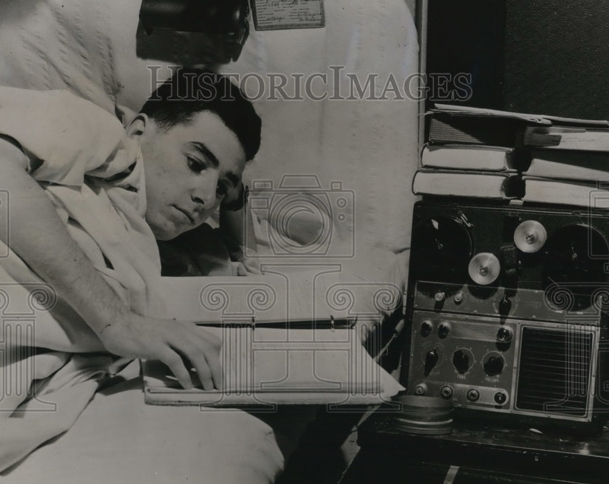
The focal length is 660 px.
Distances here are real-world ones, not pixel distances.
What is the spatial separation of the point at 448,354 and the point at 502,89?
84cm

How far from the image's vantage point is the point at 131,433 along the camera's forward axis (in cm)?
204

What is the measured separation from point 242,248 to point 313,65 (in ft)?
2.04

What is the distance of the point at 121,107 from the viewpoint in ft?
6.82

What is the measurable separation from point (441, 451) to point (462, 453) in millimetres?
56

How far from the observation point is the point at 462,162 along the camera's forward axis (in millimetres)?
2009

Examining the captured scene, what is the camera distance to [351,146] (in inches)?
82.4

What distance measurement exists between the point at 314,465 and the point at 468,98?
1.25 meters

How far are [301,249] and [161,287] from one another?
46cm

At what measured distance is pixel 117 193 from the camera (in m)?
2.07

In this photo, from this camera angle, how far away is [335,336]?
209 centimetres

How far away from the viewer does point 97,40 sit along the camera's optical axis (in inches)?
81.2

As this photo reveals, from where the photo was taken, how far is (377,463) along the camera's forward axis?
199 centimetres

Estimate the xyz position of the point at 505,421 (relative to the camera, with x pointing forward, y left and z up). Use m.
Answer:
(1.99, -0.60, -0.54)

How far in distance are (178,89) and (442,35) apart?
852 mm

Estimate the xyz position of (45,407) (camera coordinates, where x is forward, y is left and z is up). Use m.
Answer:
(2.07, 0.81, -0.52)

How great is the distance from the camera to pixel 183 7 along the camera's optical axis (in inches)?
80.6

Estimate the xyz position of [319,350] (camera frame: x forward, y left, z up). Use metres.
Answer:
(2.08, -0.05, -0.34)
